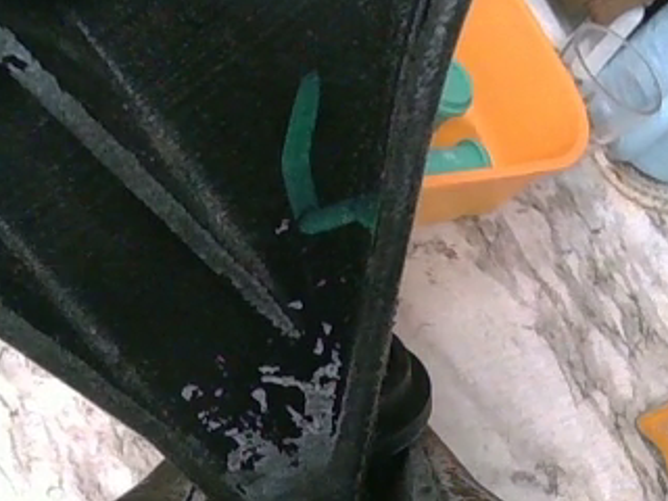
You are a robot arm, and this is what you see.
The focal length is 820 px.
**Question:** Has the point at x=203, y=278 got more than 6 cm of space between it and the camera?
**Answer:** Yes

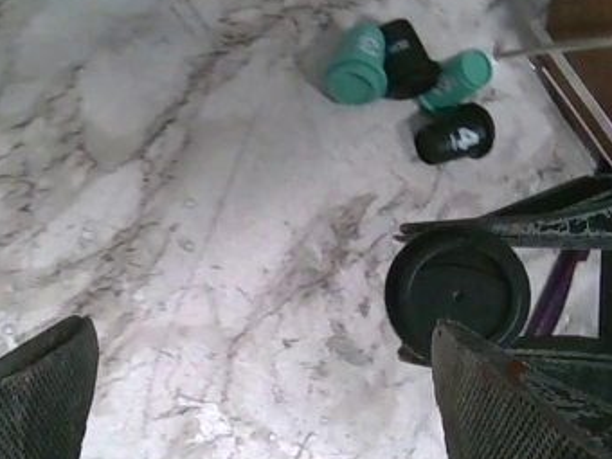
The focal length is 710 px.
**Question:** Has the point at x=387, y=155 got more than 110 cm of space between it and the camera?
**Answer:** No

